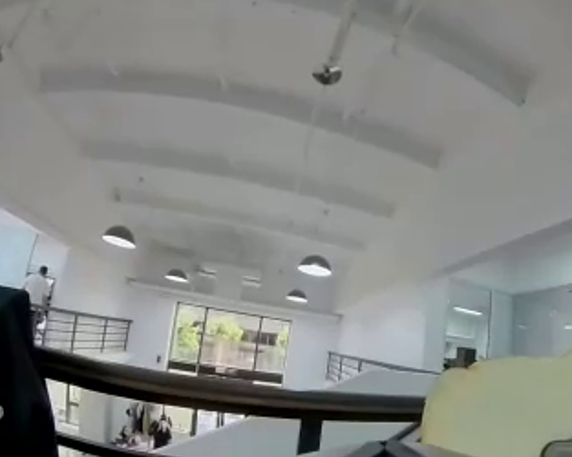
depth from camera for pixel column 220, row 108
Answer in a sentence.
=> The depth is 11.3 ft.
depth from camera for pixel column 413, row 123
Answer in a sentence.
=> The depth is 9.4 ft.
depth from camera for pixel column 158, row 247
Answer in a sentence.
=> The depth is 21.2 ft.
depth from camera for pixel column 320, row 262
Answer in a sentence.
=> The depth is 13.0 ft.
depth from camera for pixel column 174, row 271
Answer in a sentence.
=> The depth is 21.1 ft.
depth from camera for pixel column 406, row 390
Answer in a sentence.
=> The depth is 5.9 ft.
Quick sanity check: pixel column 265, row 278 more than 12 ft out from the camera? (Y/N)
=> Y
